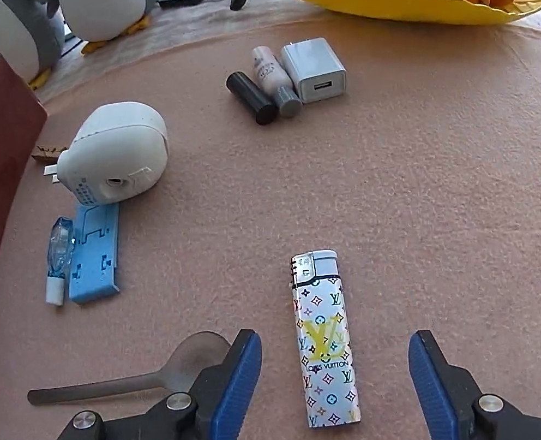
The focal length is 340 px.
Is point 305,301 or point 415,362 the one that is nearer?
point 415,362

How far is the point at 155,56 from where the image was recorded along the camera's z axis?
0.304 m

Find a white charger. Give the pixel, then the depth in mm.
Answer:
(314,69), 207 mm

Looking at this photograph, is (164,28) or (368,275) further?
(164,28)

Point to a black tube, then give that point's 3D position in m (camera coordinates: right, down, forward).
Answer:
(252, 97), at (-0.014, -0.081, 0.214)

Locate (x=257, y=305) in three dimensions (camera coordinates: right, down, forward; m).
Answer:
(-0.007, 0.042, 0.162)

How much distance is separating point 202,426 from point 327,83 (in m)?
0.206

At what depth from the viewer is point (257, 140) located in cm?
21.3

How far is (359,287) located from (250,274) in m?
0.056

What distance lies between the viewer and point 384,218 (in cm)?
17.0

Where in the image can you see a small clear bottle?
(58, 253)

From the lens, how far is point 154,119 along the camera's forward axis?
0.191 meters

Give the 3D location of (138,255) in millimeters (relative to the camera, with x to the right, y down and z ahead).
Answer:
(-80, 19, 191)

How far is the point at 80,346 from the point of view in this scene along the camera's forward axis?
0.172 metres

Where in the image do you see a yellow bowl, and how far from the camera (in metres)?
(442, 7), 0.200 metres

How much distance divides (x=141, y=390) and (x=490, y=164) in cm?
23.9

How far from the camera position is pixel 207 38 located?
298 millimetres

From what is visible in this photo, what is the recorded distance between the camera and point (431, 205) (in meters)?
0.168

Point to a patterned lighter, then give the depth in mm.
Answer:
(325, 338), 138 mm

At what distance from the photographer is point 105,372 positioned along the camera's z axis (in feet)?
0.529

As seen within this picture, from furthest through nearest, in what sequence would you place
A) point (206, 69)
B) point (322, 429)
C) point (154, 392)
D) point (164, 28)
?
point (164, 28)
point (206, 69)
point (154, 392)
point (322, 429)

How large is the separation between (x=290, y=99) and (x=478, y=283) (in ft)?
0.503

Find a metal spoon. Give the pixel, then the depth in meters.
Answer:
(131, 379), 0.153 meters
